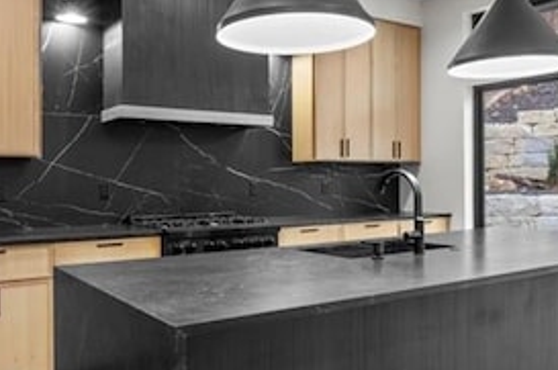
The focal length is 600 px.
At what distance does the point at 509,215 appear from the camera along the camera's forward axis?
547cm

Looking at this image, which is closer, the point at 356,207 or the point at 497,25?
the point at 497,25

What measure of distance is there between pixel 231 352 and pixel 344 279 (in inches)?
17.3

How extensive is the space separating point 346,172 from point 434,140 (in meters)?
0.90

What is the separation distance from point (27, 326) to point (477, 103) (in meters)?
4.26

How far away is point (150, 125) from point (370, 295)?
3.08 metres

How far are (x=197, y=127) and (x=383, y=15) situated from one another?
7.25 feet

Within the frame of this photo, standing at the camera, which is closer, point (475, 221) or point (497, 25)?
point (497, 25)

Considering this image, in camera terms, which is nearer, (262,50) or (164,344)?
(164,344)

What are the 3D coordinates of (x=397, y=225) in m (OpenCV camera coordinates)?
(1.04, 0.37, 5.43)

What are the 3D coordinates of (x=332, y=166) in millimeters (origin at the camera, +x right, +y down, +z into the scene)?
(482, -166, 5669)

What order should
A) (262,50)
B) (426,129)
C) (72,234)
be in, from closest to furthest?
1. (262,50)
2. (72,234)
3. (426,129)

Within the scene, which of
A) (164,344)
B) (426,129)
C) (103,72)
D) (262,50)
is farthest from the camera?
(426,129)

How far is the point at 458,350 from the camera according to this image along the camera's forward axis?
2.52 m

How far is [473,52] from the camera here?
295cm

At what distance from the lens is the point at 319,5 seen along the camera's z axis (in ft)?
6.80

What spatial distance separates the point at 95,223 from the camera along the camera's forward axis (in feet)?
13.7

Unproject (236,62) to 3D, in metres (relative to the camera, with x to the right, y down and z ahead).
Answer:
(-0.32, -0.88, 4.38)

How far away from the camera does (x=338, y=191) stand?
18.8 ft

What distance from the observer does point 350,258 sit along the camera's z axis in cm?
253

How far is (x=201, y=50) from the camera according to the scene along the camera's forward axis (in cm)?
422

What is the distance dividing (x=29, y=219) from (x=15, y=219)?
9 cm

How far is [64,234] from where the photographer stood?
3524 millimetres
